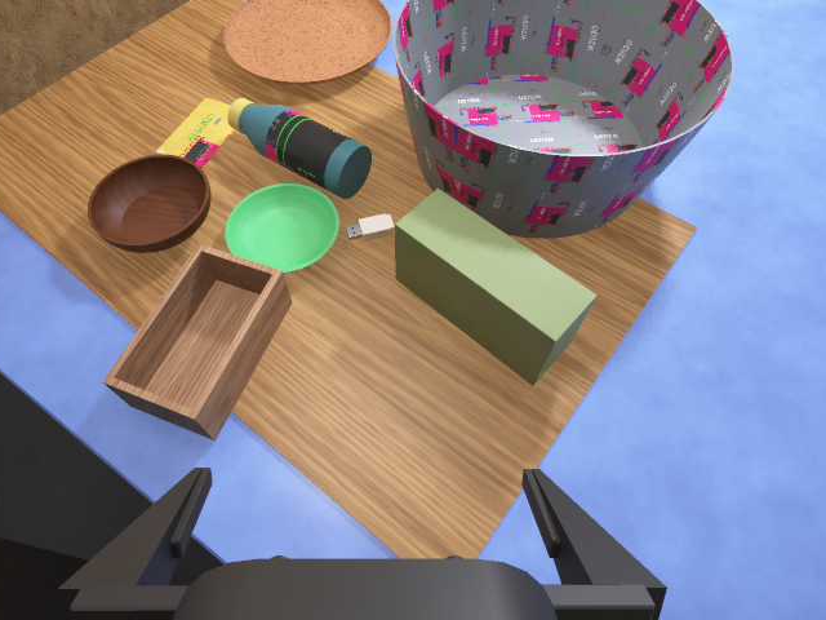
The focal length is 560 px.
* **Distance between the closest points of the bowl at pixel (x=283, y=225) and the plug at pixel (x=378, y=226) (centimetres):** 1.0
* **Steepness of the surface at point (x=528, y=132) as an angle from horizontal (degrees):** 0
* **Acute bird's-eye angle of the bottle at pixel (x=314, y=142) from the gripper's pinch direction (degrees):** 35
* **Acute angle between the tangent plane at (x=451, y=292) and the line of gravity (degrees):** 0
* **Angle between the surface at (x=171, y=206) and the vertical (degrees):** 90
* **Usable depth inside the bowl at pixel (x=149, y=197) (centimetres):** 2.5
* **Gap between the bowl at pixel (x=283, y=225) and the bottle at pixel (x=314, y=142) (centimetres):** 0.6
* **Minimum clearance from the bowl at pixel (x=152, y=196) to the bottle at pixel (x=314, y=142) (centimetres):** 5.4
